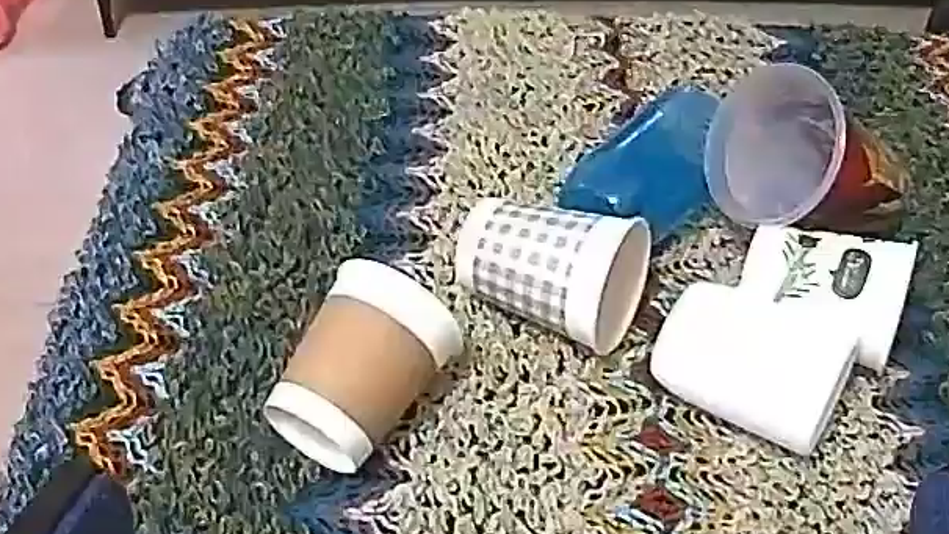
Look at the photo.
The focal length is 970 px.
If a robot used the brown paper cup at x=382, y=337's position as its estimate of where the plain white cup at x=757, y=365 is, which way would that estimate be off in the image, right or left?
left

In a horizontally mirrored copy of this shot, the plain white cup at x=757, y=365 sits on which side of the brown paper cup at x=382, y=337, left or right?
left

